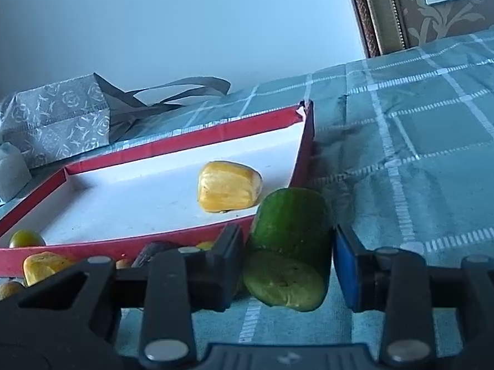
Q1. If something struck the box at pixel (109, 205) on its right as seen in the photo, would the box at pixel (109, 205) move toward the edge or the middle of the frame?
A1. The edge

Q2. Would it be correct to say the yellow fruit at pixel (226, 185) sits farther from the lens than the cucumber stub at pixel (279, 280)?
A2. Yes

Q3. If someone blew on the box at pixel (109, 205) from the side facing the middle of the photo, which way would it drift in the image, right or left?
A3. Left

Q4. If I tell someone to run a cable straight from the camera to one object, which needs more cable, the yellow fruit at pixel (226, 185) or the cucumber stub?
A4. The yellow fruit

